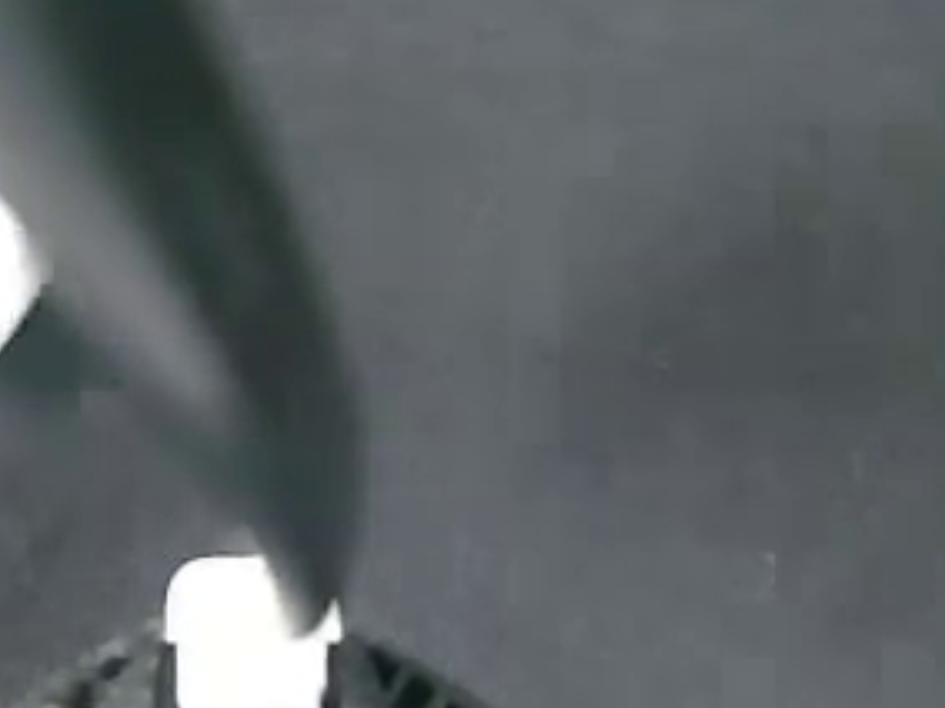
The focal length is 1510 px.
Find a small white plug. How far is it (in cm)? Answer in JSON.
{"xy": [248, 666], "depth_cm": 12.2}
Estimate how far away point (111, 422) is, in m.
0.203
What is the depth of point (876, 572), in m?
0.203
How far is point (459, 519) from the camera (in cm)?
20.3
